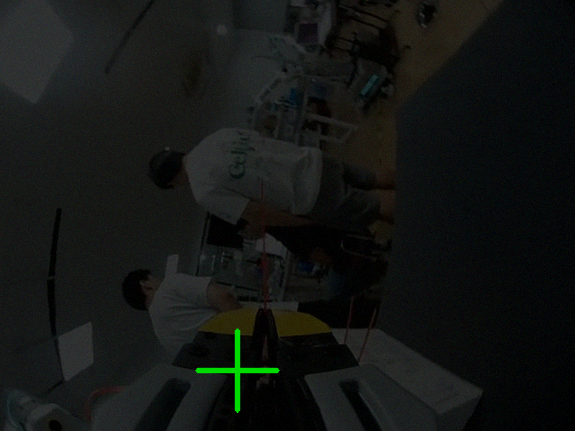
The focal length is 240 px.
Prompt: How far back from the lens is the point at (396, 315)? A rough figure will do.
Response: About 36 centimeters

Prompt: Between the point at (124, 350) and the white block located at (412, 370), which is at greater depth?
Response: The point at (124, 350)

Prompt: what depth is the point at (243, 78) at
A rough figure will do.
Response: About 439 centimeters

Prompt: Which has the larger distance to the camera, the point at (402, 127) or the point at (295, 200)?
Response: The point at (295, 200)

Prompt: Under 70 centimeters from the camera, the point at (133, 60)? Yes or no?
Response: No

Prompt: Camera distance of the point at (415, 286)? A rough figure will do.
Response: About 34 centimeters

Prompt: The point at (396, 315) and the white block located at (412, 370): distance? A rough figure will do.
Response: About 15 centimeters

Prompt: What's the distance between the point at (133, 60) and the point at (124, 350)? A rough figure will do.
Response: About 392 centimeters

